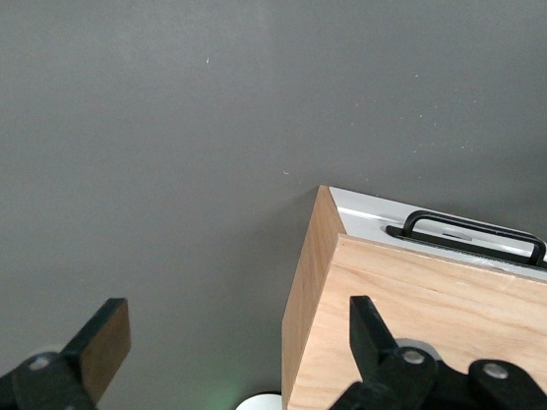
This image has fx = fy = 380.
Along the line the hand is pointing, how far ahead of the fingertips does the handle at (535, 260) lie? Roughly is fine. 28 centimeters more.
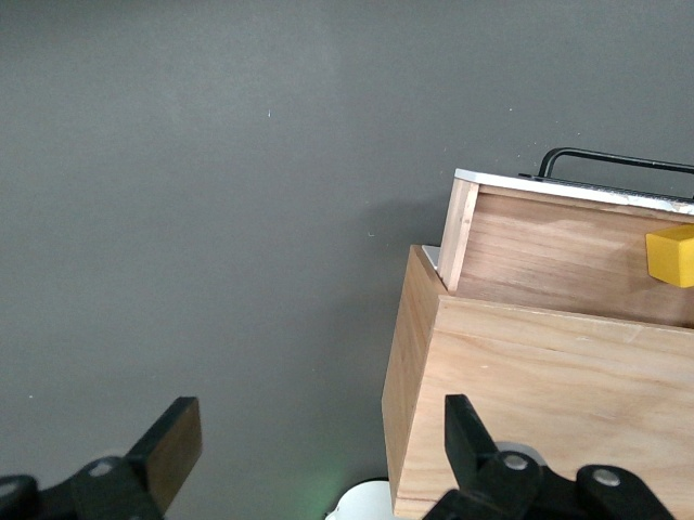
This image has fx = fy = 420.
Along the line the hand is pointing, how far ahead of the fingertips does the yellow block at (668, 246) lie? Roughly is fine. 26 centimeters more.
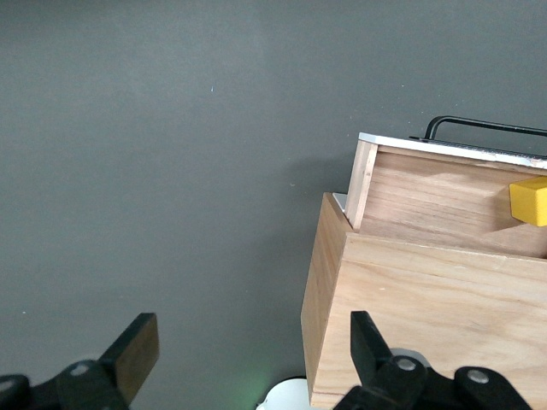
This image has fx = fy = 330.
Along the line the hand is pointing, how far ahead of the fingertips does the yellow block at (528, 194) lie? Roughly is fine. 26 centimeters more.
